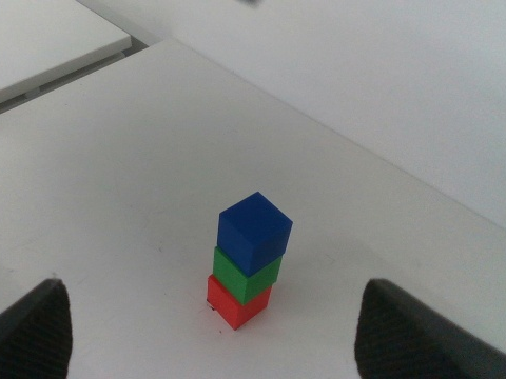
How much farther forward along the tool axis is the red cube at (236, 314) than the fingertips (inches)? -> 13.0in
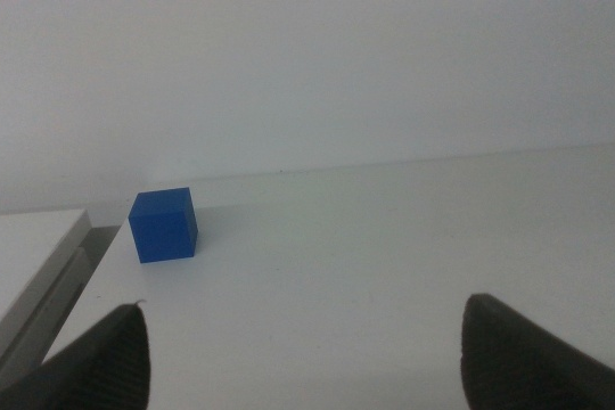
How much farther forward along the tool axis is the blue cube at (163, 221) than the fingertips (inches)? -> 13.0in
